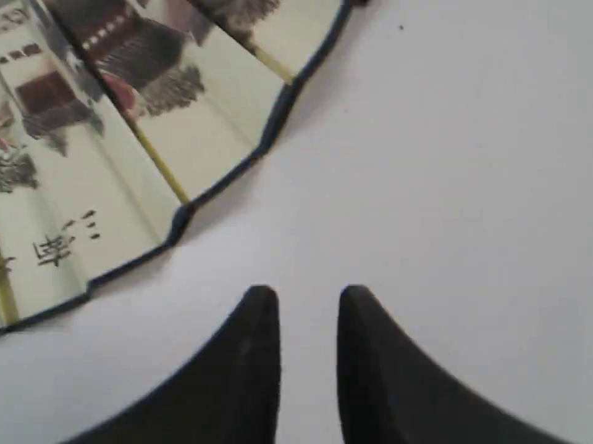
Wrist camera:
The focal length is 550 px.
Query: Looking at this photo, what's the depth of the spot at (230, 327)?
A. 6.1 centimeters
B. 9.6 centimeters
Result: B
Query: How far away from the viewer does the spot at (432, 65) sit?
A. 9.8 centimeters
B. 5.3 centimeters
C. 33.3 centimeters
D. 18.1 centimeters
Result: D
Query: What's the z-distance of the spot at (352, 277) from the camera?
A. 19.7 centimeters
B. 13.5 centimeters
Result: A
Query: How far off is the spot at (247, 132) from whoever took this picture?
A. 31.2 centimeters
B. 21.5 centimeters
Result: B
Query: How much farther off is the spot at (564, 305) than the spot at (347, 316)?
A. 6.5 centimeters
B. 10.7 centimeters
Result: A
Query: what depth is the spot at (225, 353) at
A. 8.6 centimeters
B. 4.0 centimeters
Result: A
